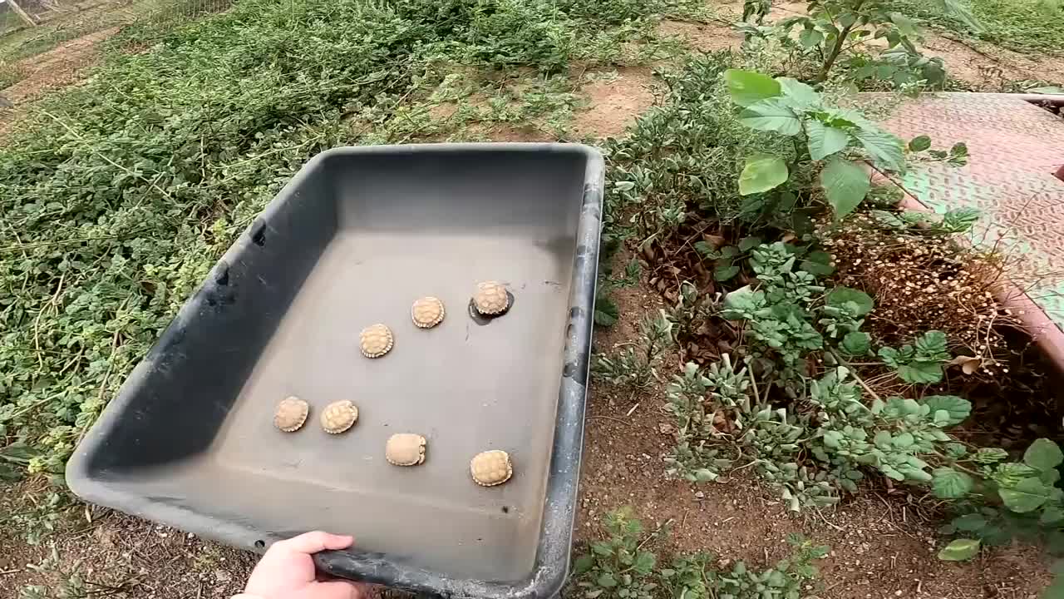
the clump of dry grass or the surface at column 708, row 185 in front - the clump of dry grass
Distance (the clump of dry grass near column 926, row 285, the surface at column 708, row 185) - 0.40 metres
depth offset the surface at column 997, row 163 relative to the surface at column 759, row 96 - 0.26 metres
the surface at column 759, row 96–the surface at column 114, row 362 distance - 1.22 metres
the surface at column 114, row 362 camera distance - 1.30 metres
